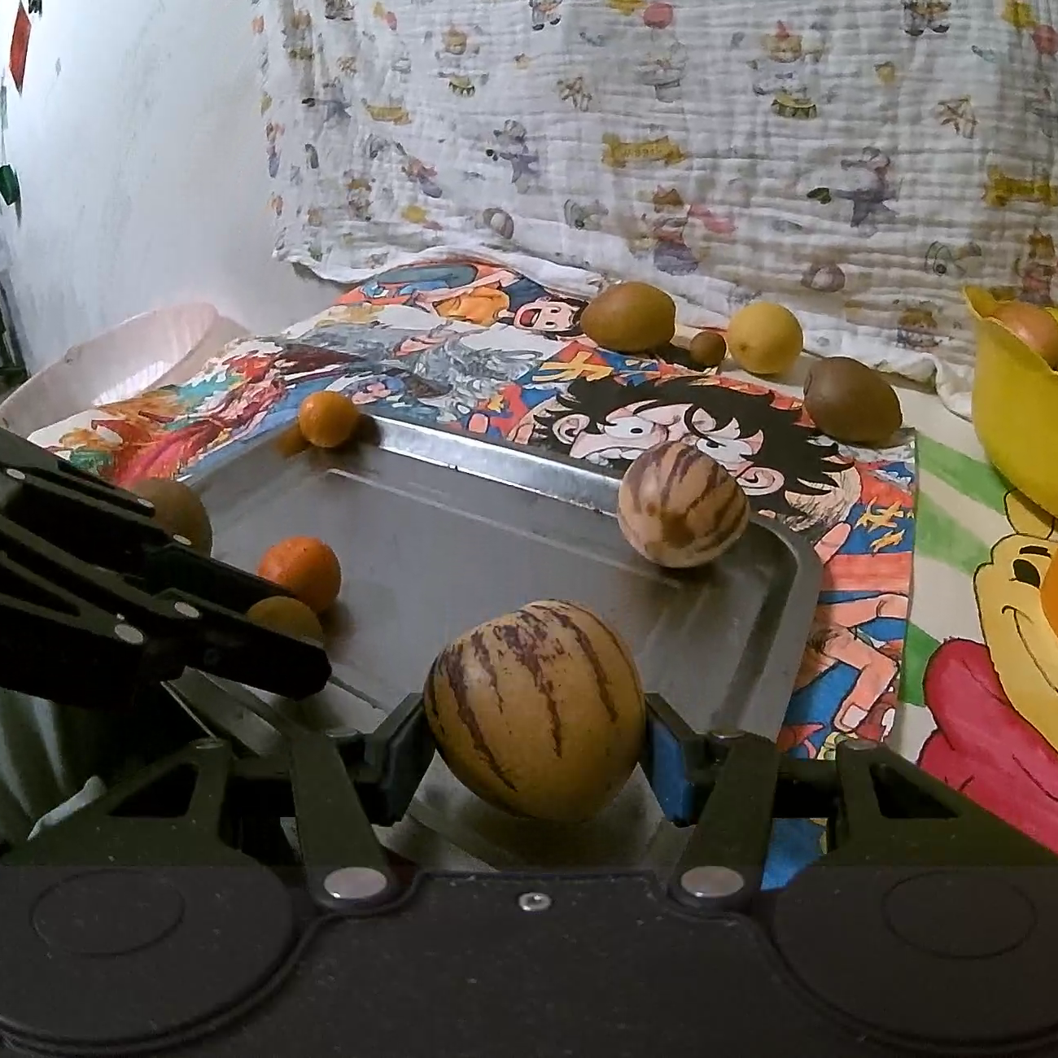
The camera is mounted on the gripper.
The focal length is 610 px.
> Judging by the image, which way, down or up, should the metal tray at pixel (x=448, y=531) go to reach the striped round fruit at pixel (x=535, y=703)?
down
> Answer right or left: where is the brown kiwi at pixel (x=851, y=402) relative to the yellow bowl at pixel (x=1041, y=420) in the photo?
left
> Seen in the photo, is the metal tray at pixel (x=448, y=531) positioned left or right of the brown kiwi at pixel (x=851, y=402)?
left
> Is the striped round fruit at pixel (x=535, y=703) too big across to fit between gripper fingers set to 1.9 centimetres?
yes
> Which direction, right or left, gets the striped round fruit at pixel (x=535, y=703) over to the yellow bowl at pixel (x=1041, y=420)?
right
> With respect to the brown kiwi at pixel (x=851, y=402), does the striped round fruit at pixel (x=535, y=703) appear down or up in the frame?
down
